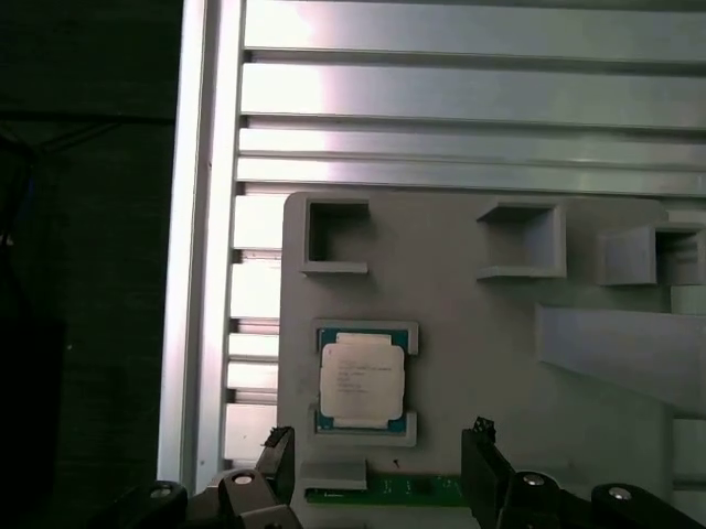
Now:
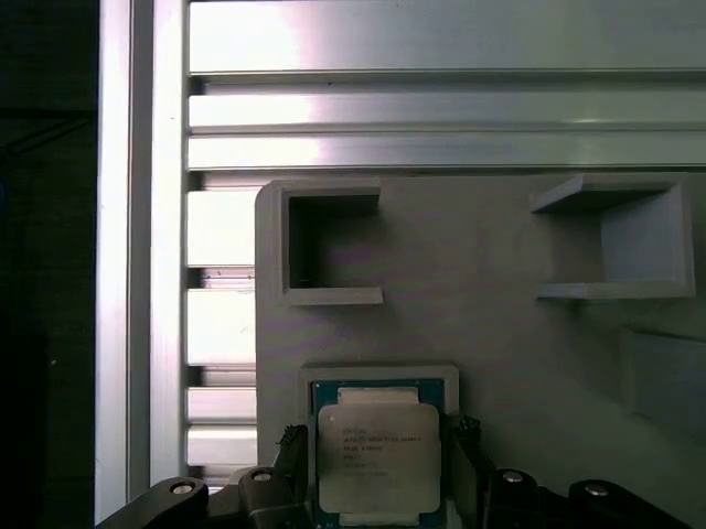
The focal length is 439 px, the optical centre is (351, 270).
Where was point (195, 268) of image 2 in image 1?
[238, 249]
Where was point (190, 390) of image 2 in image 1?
[231, 335]
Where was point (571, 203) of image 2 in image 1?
[498, 214]
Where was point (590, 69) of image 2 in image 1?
[523, 122]
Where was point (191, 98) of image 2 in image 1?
[241, 130]
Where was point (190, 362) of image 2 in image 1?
[232, 315]
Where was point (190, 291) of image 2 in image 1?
[234, 265]
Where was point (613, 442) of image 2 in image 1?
[526, 382]
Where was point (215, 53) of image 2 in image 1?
[261, 99]
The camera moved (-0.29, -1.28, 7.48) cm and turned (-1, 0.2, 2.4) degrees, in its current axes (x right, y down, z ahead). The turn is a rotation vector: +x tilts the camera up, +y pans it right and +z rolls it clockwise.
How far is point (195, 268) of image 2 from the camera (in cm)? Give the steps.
Same point in image 1: (238, 249)
Lens distortion: small
Corrected for the turn = (238, 249) rotated by (1, -0.2, -2.4) degrees = (235, 246)
Shift in x = 235 − 195 = 40 px
Pixels from centre = 235 − 351 = -116 px
Depth = (focal length × move right − pixels from centre × move ahead) ÷ shift = (439 × (-0.29) − (-116) × 7.48) ÷ 40 = (-127.31 − (-867.68)) ÷ 40 = 740.37 ÷ 40 = 18.5 cm
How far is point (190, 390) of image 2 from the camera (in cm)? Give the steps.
Same point in image 1: (231, 335)
Lens distortion: small
Corrected for the turn = (231, 335) rotated by (1, -0.2, -2.4) degrees = (232, 332)
Shift in y = 332 − 390 = -58 px
Pixels from centre = 332 − 270 = 62 px
Depth = (focal length × move down − pixels from centre × move ahead) ÷ shift = (439 × (-1.28) − 62 × 7.48) ÷ (-58) = (-561.92 − 463.76) ÷ (-58) = -1025.68 ÷ (-58) = 17.7 cm
